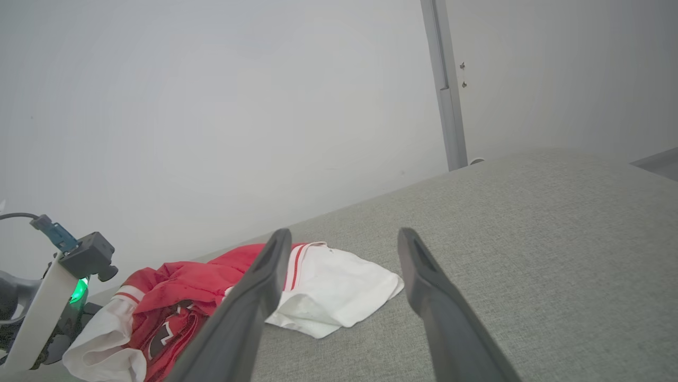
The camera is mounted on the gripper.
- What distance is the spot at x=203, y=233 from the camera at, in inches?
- 24.3 in.
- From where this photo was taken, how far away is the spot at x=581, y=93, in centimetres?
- 59.7 cm.
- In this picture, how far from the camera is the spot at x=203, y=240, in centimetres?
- 62.4 cm.
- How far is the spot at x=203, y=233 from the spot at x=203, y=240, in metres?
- 0.018 m.
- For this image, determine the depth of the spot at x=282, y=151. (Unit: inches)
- 22.0 in.
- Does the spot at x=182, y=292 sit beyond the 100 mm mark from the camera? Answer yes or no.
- Yes.
